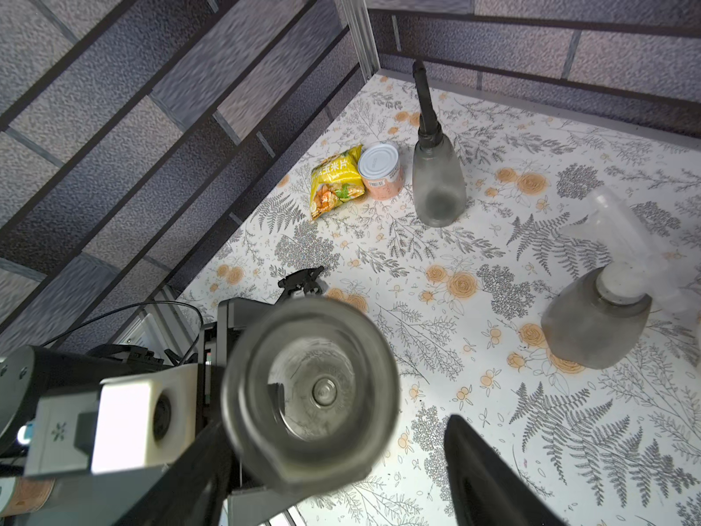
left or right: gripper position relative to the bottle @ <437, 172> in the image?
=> Left.
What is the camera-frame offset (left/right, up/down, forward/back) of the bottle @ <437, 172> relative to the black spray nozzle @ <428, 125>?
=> Right by 2.6 cm; down by 4.2 cm; forward by 4.4 cm.
